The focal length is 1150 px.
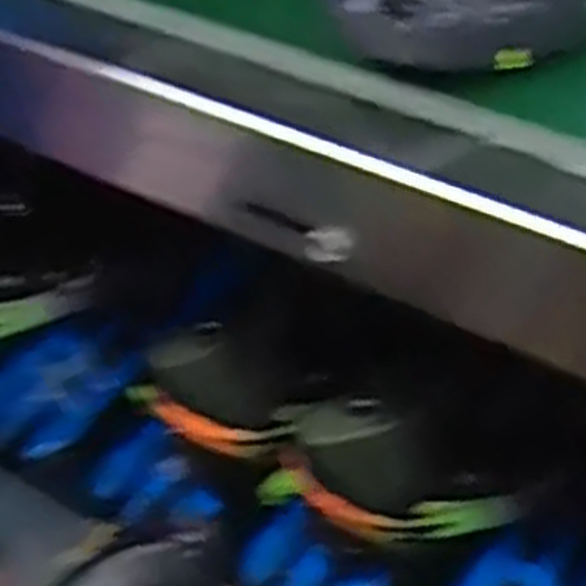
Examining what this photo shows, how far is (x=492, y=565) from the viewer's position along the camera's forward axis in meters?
0.792

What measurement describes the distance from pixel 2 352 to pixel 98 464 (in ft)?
0.464

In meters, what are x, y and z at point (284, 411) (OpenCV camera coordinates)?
(-0.005, 0.081, 0.808)

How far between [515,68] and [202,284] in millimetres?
504

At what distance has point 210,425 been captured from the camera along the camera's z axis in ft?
2.674

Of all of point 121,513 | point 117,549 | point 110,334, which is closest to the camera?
point 117,549

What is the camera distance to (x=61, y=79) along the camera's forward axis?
0.568m

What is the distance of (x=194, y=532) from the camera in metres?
0.774

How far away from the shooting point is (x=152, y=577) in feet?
2.508

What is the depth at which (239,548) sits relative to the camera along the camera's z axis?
80.3 cm

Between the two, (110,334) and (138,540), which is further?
(110,334)

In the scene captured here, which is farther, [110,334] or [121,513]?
[110,334]

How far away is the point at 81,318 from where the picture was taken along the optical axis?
97.3cm

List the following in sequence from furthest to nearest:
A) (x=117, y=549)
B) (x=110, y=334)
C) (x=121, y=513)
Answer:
(x=110, y=334) > (x=121, y=513) > (x=117, y=549)

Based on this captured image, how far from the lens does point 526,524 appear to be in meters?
0.801

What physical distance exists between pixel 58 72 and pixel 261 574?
1.299 feet

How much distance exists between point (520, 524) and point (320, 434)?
182 millimetres

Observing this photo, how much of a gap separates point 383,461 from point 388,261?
0.223m

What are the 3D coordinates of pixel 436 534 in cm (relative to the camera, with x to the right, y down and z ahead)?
(9.4, 15.6, 75.4)

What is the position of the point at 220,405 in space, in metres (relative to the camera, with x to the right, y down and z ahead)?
(-0.048, 0.076, 0.803)

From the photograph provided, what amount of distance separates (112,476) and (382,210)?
45.8 cm

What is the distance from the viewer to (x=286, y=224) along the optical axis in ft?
1.742
